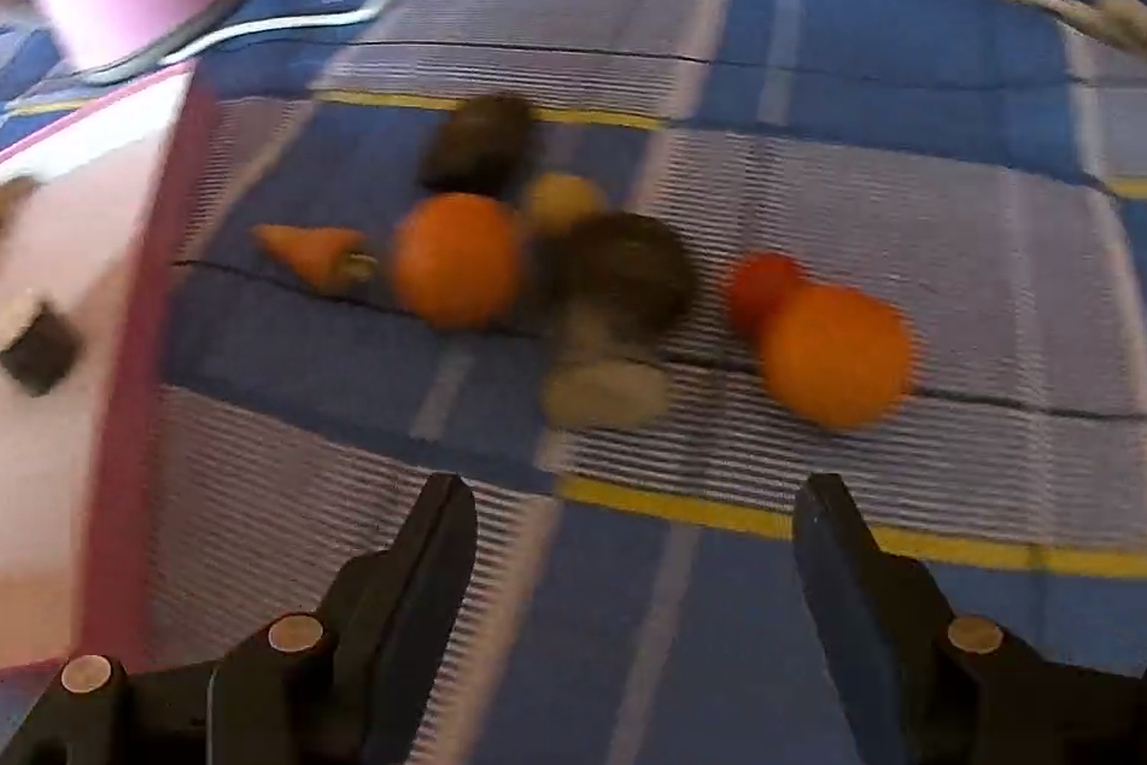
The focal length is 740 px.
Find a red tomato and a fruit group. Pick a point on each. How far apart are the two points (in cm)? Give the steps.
Red tomato: pixel (766, 279), depth ≈ 20.3 cm
Fruit group: pixel (457, 246), depth ≈ 20.4 cm
Gap in the image plane ≈ 8.7 cm
Depth gap = 20.4 − 20.3 = 0.1 cm
Straight-line distance = √(gap in the image plane² + depth gap²) = √(8.7² + 0.1²) = 8.7 cm
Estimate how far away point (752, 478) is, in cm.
18.4
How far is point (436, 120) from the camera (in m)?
0.298
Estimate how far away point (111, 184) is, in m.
0.296
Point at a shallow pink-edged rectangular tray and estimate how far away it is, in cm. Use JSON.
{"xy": [35, 485], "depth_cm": 18.6}
